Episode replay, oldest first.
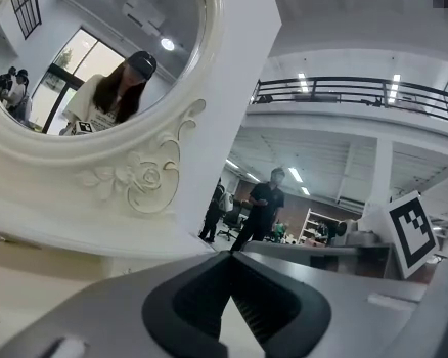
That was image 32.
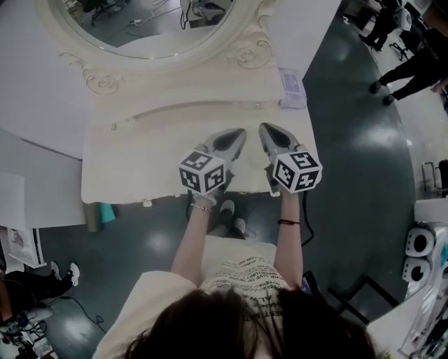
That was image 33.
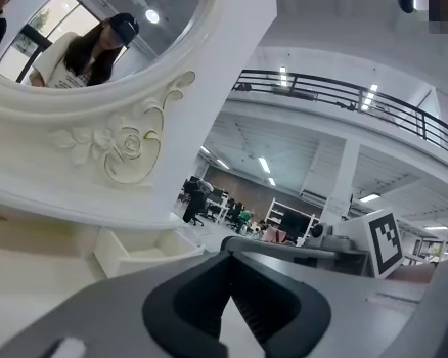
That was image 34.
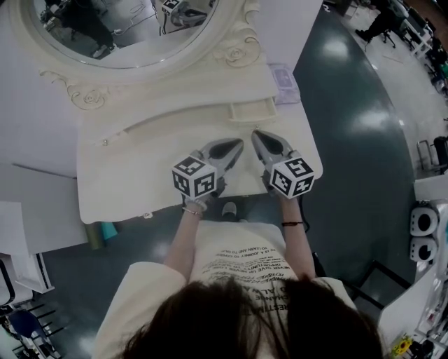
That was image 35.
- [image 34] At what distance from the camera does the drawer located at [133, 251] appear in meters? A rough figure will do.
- 0.2 meters.
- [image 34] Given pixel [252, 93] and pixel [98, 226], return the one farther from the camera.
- Pixel [252, 93].
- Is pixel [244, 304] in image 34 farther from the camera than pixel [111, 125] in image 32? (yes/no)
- No.
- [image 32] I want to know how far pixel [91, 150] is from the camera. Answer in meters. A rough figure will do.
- 0.2 meters.
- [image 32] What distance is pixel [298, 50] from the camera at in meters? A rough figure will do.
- 3.2 meters.
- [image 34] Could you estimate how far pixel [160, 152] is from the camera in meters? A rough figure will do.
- 0.4 meters.
